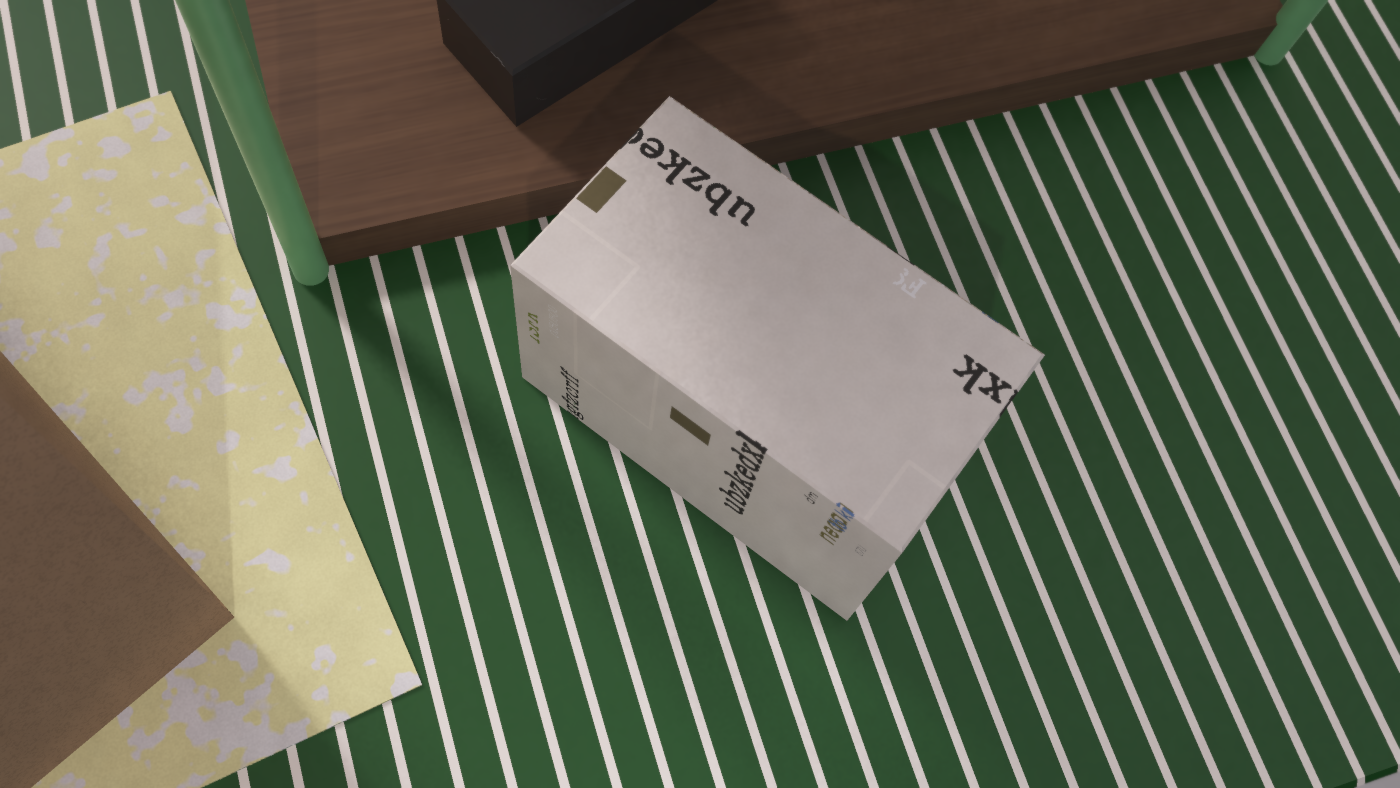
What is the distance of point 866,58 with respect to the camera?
1.453 ft

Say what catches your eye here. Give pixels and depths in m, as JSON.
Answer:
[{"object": "box", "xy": [761, 353], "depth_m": 0.338}]

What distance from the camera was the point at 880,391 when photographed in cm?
33.7

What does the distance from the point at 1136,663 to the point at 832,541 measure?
0.110 metres

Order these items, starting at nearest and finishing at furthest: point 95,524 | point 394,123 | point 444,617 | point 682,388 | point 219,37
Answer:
point 95,524
point 219,37
point 682,388
point 444,617
point 394,123

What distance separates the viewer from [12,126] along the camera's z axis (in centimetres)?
42.9

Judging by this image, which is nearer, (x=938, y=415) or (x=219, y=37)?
(x=219, y=37)

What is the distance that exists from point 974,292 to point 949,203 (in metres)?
0.033

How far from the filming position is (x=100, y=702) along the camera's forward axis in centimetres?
34.9

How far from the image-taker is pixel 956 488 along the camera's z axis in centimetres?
40.8

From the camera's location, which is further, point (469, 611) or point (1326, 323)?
point (1326, 323)

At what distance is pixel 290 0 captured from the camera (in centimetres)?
43.4

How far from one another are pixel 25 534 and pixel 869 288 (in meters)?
0.200

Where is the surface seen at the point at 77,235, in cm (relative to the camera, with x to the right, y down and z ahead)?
(-18.9, -4.8, 41.5)

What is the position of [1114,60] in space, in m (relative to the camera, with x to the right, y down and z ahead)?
(0.137, -0.110, 0.450)

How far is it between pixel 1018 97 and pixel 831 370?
0.166 metres

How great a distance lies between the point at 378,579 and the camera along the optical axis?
1.261 ft

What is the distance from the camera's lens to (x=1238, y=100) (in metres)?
0.470
